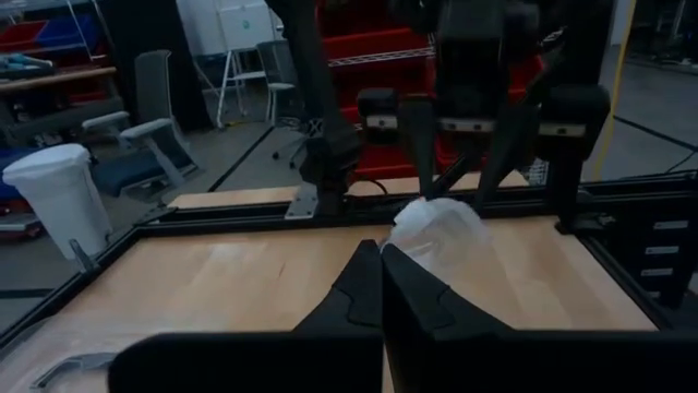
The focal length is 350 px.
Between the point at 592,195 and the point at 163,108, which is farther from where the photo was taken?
the point at 163,108

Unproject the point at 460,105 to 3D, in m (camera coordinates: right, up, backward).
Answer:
(0.087, 0.075, -0.281)

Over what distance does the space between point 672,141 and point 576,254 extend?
3.06 m

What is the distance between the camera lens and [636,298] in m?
0.39

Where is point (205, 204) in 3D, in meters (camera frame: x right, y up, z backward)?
(-0.296, -0.010, -0.715)

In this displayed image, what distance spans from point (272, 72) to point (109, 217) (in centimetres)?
167.5

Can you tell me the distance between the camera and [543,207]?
1.804ft

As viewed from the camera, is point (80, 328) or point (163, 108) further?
point (163, 108)

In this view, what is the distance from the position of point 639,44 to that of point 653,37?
158 mm

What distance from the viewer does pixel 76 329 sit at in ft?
1.45

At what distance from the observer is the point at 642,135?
2793mm

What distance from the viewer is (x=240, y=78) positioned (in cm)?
440.0

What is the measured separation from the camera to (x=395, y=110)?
301mm

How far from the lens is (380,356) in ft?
0.12

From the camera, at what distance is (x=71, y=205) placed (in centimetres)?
197.4

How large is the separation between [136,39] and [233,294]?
13.596ft

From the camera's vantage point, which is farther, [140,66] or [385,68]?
[140,66]

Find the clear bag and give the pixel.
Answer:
(445,236)
